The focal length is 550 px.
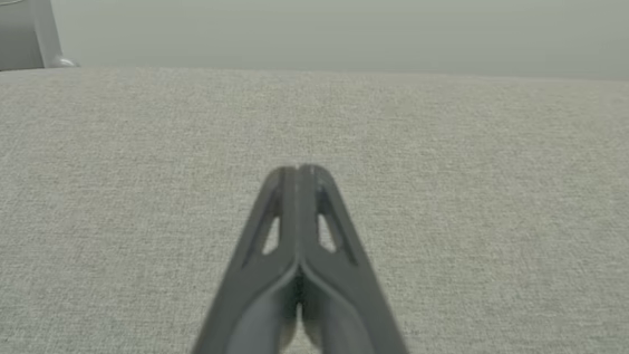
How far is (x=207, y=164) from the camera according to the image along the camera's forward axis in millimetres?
333

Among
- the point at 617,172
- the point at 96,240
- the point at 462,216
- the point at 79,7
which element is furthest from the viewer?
the point at 79,7

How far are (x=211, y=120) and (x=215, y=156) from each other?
47mm

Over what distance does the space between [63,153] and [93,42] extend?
0.406 m

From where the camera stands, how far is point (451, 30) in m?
0.670

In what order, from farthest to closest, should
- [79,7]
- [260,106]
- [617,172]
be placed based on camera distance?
[79,7] > [260,106] > [617,172]

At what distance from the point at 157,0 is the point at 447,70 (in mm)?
375

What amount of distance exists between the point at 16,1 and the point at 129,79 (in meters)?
1.390

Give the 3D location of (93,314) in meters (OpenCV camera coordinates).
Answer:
(-0.101, 0.063, 0.245)

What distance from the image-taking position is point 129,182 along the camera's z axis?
12.45 inches

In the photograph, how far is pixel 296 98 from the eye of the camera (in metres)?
0.410

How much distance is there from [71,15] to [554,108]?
571 millimetres

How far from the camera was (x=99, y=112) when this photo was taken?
38.2 cm

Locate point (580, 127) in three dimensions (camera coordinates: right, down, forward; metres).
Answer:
(0.187, -0.035, 0.395)

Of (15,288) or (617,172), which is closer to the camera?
(15,288)

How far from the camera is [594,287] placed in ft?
0.896

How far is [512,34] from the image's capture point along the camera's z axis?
2.209 feet

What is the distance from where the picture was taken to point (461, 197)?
320 millimetres

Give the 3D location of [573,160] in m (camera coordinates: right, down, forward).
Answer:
(0.165, -0.011, 0.358)

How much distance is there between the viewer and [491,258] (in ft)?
0.930

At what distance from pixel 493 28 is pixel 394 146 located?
0.386m

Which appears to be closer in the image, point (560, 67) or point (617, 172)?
point (617, 172)

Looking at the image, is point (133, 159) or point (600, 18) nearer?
point (133, 159)
